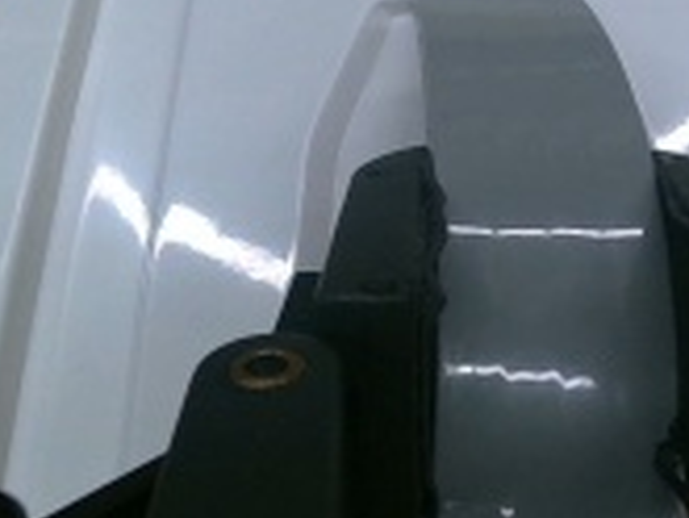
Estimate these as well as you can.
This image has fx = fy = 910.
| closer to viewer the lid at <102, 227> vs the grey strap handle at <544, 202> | The grey strap handle |
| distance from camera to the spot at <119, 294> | 16 centimeters |
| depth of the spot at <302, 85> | 16 centimeters |
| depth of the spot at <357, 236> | 9 centimeters |
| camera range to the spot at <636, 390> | 8 centimeters |
